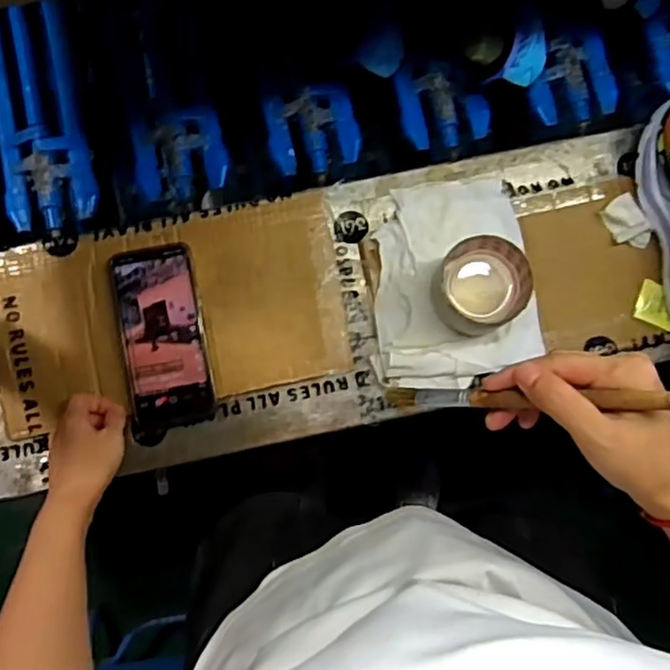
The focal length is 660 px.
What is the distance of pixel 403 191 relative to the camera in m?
0.650

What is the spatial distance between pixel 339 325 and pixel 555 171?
26.7 centimetres

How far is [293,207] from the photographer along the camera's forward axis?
25.07 inches

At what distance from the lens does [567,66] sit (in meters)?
0.693

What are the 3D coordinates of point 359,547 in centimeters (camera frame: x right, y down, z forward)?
(1.7, 14.7, 45.5)

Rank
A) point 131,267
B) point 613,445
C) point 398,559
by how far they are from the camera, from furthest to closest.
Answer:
point 131,267 → point 398,559 → point 613,445

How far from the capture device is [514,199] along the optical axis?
656 mm

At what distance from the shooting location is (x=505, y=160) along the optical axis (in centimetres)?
65.5

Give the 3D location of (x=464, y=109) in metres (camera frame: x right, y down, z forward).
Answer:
(0.137, -0.239, 0.694)

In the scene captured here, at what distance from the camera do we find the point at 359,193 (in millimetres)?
650

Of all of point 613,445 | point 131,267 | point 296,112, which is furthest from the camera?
point 296,112

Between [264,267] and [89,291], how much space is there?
169 millimetres

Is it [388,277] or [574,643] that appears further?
[388,277]

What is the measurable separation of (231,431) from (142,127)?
33.0 centimetres

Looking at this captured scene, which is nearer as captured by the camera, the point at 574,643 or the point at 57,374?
the point at 574,643

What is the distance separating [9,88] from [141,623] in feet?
3.265

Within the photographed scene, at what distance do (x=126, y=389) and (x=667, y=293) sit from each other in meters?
0.526

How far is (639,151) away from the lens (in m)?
0.641

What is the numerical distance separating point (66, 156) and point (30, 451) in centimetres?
30.0

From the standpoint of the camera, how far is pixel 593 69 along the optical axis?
0.699 m

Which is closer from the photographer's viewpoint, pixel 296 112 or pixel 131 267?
pixel 131 267

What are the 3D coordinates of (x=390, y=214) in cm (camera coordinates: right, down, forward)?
(5.4, -11.8, 64.4)

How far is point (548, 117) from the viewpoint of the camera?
27.26 inches
